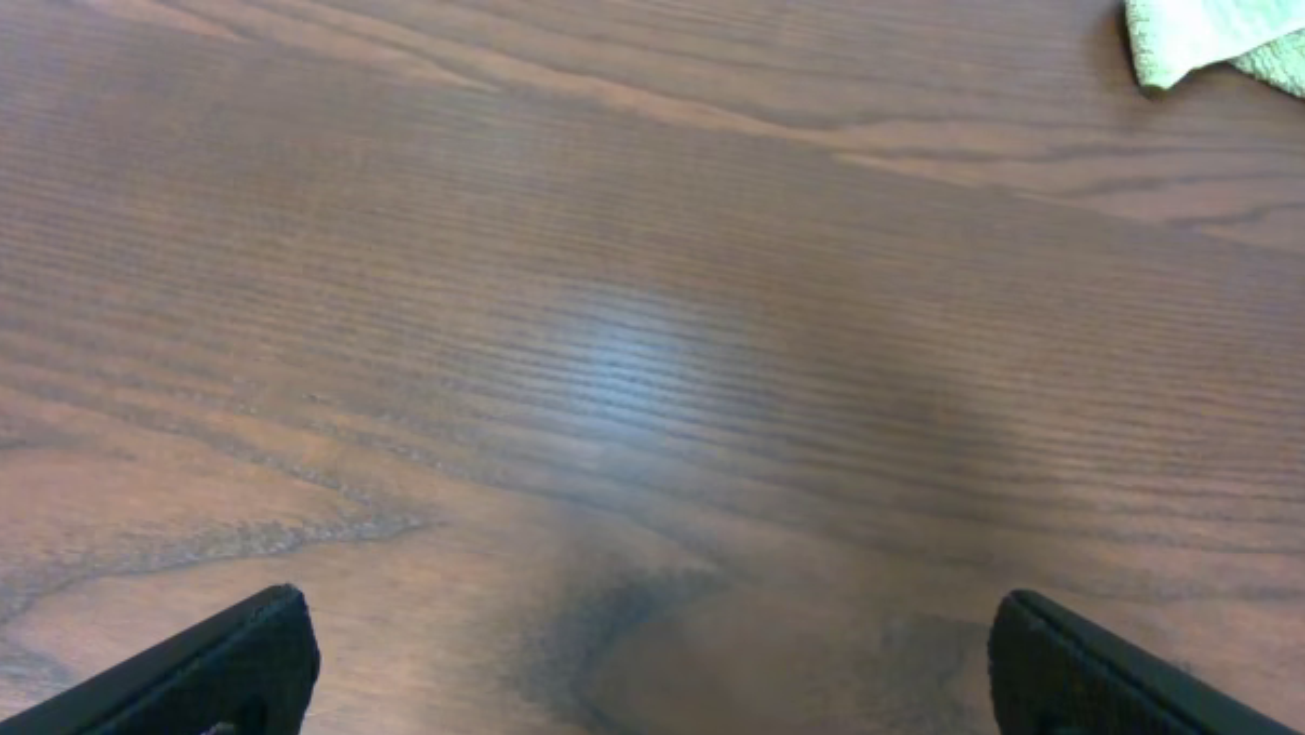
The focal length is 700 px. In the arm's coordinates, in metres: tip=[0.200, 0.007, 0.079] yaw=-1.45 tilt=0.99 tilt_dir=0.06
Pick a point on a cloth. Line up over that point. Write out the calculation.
Cloth: pixel (1275, 35)
Where the gripper would land: (604, 724)
Offset right in the image ~ 0.314 m
Offset up in the image ~ 0.306 m
Image right, in the arm's axes = (cos(yaw), sin(yaw)) = (cos(-1.45), sin(-1.45)) = (0.121, -0.993)
Image up, in the arm's axes = (-sin(yaw), cos(yaw)) = (0.993, 0.121)
Move = offset right * image right + offset up * image up = 0.314 * (0.121, -0.993) + 0.306 * (0.993, 0.121) = (0.342, -0.275) m
Target = tip + move = (0.200, 0.007) + (0.342, -0.275) = (0.542, -0.268) m
Distance to move = sqrt(0.342**2 + (-0.275)**2) = 0.439 m
Lined up before the move (within 0.02 m)? 0.439 >= 0.02, so no
